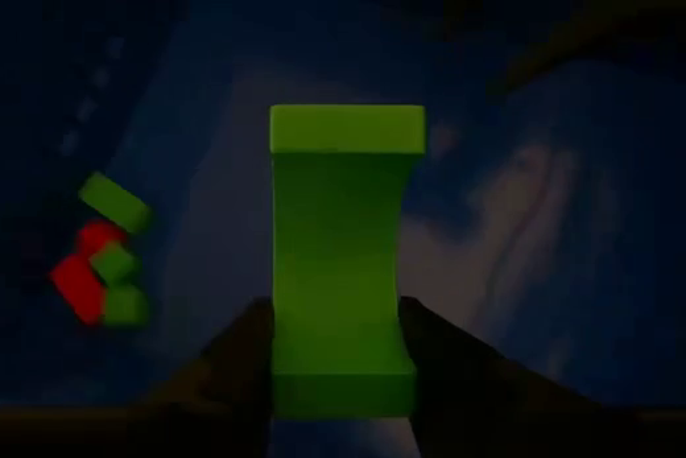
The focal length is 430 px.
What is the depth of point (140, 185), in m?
0.408
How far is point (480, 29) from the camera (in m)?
0.403
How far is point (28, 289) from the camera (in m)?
0.360
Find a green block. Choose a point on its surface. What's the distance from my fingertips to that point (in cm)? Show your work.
Where the fingertips would meet: at (338, 316), depth ≈ 11.0 cm
Green block: at (347, 258), depth ≈ 9.6 cm
Forward = object depth - fingertip depth = 9.6 - 11.0 = -1.4 cm
Right of the fingertips ≈ 0.1 cm
Down from the fingertips ≈ -1.5 cm
Total distance = sqrt(forward^2 + right^2 + down^2) = sqrt((-1.4)^2 + 0.1^2 + (-1.5)^2) = 2.1 cm
